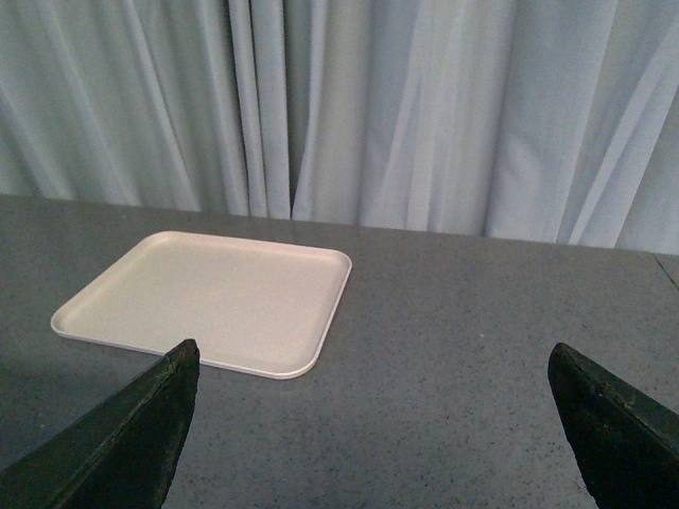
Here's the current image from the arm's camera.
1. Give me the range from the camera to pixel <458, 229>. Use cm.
64.1 centimetres
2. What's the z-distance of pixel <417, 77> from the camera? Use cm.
51.5 centimetres
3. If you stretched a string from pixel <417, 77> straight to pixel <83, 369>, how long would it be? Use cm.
49.5 centimetres
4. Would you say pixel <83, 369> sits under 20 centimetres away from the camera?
no
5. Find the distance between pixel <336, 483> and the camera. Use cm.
32.0 centimetres
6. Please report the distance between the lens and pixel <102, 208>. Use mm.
762 millimetres
